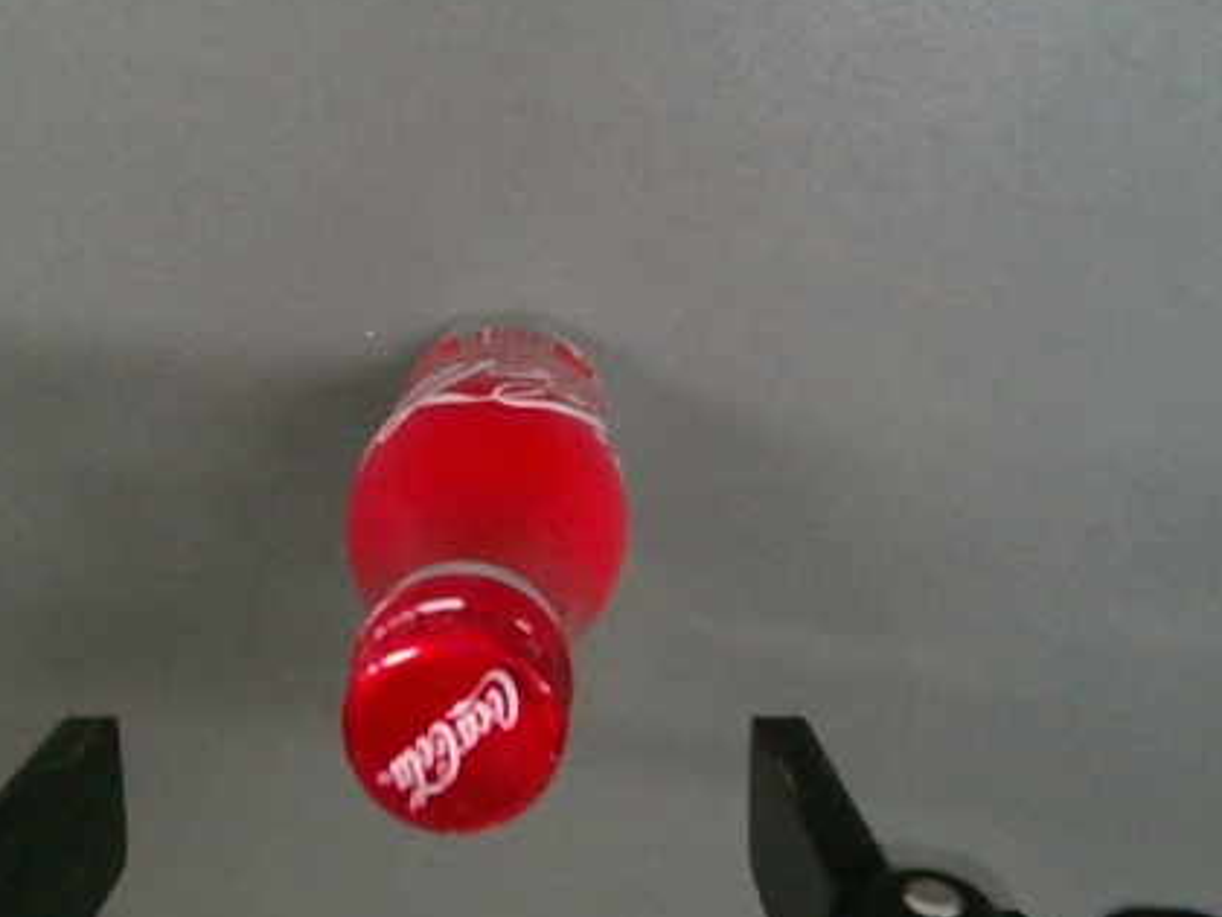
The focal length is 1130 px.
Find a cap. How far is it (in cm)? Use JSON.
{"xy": [458, 703], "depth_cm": 12.4}
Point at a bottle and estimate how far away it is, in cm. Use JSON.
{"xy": [490, 502], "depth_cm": 17.4}
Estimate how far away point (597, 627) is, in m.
0.323
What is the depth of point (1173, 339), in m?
0.307
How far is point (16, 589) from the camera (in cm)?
32.3
